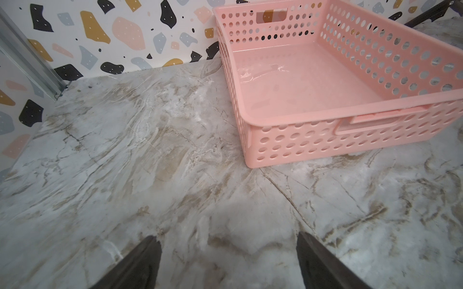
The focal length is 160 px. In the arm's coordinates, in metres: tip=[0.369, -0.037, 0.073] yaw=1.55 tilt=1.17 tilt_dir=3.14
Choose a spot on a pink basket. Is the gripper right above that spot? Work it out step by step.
Pink basket: at (341, 82)
Where the gripper would land: (232, 259)
Gap right in the image ≈ 0.198 m
Gap up in the image ≈ 0.248 m
Image right, in the arm's axes = (cos(yaw), sin(yaw)) = (cos(1.55), sin(1.55)) = (0.021, 1.000)
Image up, in the arm's axes = (-sin(yaw), cos(yaw)) = (-1.000, 0.021)
Move = gap right × image right + gap up × image up = 0.198 × (0.021, 1.000) + 0.248 × (-1.000, 0.021) = (-0.244, 0.203) m
New position = tip + move = (0.369, -0.037) + (-0.244, 0.203) = (0.125, 0.166) m
Distance to move = √((-0.244)² + 0.203²) = 0.317 m
Lined up (within 0.02 m)? 0.317 ≥ 0.02, so no
